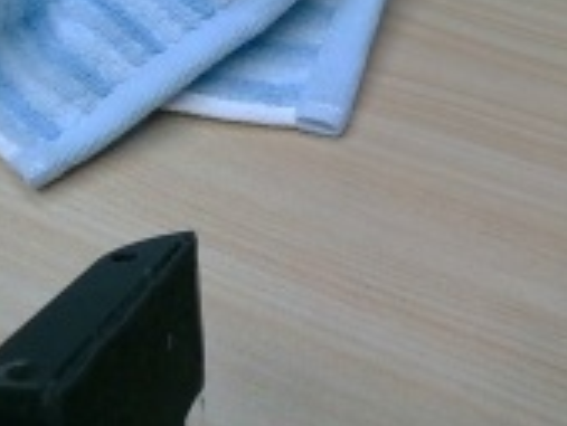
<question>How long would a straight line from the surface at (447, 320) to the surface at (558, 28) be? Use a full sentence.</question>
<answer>The surface at (447, 320) and the surface at (558, 28) sit about 12.5 cm from each other.</answer>
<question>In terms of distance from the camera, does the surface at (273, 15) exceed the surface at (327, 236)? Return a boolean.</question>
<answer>true</answer>
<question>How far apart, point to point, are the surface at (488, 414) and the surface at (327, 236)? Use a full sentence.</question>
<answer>The surface at (488, 414) and the surface at (327, 236) sit about 5.8 cm from each other.</answer>
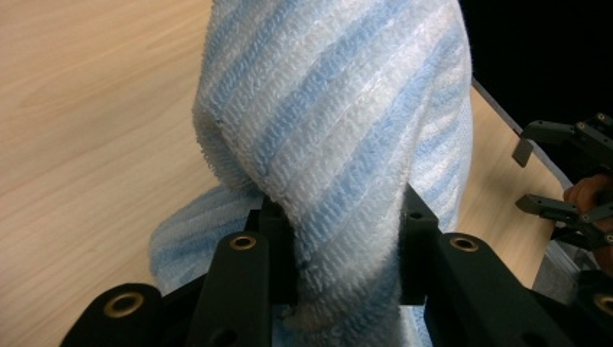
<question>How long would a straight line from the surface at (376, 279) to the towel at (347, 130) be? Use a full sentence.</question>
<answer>The surface at (376, 279) and the towel at (347, 130) sit about 3.6 cm from each other.</answer>
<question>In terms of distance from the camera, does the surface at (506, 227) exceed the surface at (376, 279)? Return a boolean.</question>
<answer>true</answer>
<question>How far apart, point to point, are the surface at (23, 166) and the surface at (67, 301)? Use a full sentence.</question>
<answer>The surface at (23, 166) and the surface at (67, 301) sit about 9.4 cm from each other.</answer>
